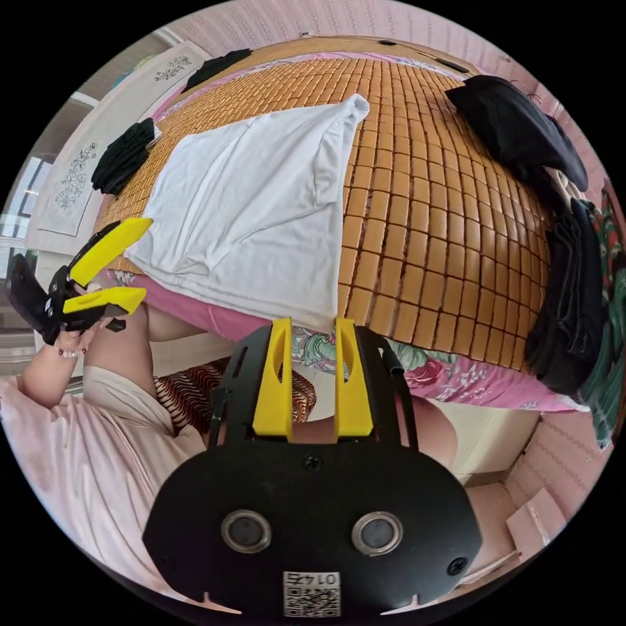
For the spot at pixel (323, 367) versus the spot at pixel (437, 298), closer to the camera is the spot at pixel (437, 298).
Between the spot at pixel (208, 173) and the spot at pixel (291, 265), the one lying at greater depth is the spot at pixel (208, 173).
Of the two, the spot at pixel (250, 400) and the spot at pixel (242, 162), the farther is the spot at pixel (242, 162).
